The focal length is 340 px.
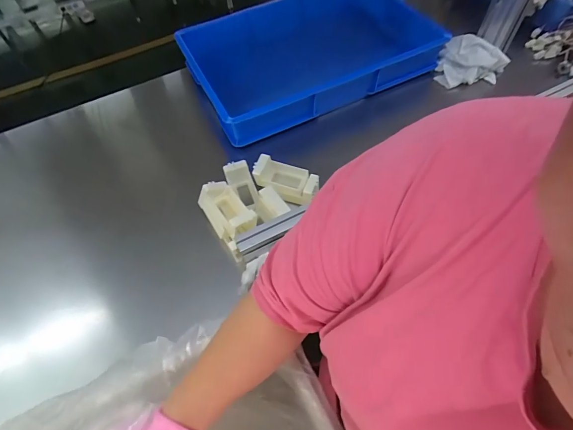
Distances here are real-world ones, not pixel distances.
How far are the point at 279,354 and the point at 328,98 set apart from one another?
0.631 metres

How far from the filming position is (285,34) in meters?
1.098

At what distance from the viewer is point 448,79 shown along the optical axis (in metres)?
0.871

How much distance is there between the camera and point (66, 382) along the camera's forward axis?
1.733 m

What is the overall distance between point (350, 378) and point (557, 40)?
3.495 ft

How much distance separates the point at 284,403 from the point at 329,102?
65.0 cm

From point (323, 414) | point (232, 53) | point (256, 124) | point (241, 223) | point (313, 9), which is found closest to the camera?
point (323, 414)

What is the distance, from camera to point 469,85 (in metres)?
0.878

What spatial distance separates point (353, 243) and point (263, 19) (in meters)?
1.000

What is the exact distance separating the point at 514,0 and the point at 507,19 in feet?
0.148

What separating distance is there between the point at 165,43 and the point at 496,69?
2123 mm

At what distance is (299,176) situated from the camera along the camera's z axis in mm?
714

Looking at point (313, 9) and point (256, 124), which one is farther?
point (313, 9)

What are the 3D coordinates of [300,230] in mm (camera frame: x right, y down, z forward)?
(13, 14, 313)

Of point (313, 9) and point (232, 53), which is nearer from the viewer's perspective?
point (313, 9)

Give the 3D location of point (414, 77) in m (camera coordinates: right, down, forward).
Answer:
(0.337, -0.362, 0.895)

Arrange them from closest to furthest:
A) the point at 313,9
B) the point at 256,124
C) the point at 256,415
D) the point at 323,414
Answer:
the point at 323,414, the point at 256,415, the point at 256,124, the point at 313,9

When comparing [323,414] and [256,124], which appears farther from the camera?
[256,124]

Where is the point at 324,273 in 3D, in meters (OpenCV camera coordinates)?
(0.031, 0.048, 0.275)

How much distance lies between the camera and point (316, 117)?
85.1cm

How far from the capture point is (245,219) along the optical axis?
60.7 centimetres

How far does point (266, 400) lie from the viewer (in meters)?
0.460

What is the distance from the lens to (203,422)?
0.327 meters
